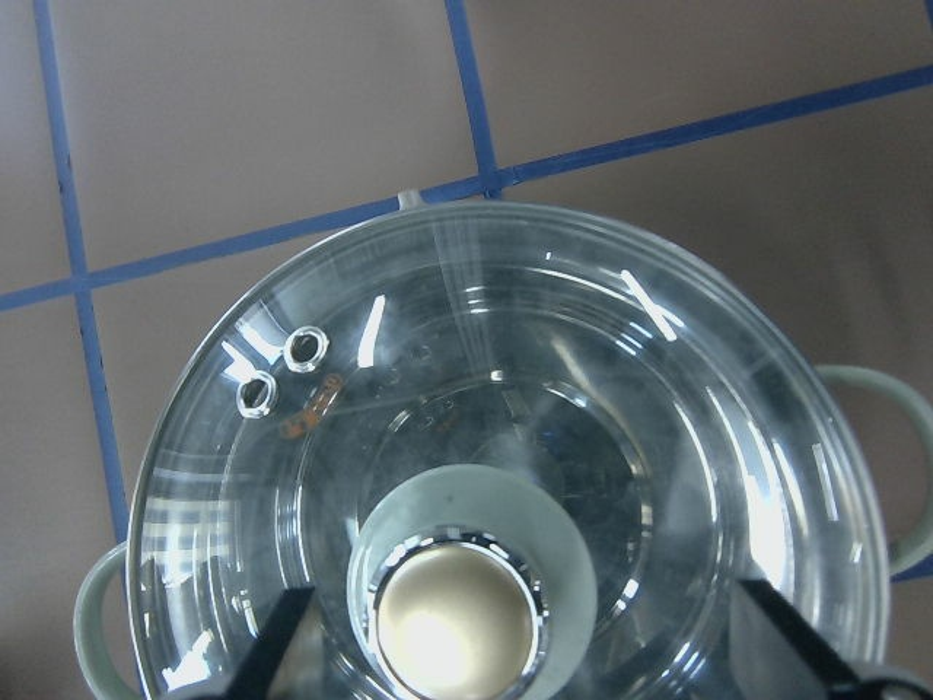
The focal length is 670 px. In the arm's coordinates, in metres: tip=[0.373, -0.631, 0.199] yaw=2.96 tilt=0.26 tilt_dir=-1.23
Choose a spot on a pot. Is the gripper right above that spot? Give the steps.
Pot: at (439, 480)
Where the gripper would land: (520, 598)
Error right in the image: about -0.022 m
Error up in the image: about 0.026 m
Image right, in the arm's axes = (cos(yaw), sin(yaw)) = (cos(2.96), sin(2.96)) = (-0.984, 0.181)
Image up, in the arm's axes = (-sin(yaw), cos(yaw)) = (-0.181, -0.984)
Move = error right * image right + error up * image up = -0.022 * (-0.984, 0.181) + 0.026 * (-0.181, -0.984) = (0.017, -0.030) m
Goal = tip + move = (0.373, -0.631) + (0.017, -0.030) = (0.390, -0.661) m
Distance to move = sqrt(0.017^2 + (-0.030)^2) = 0.034 m
Lined up (within 0.02 m)? 0.034 >= 0.02, so no
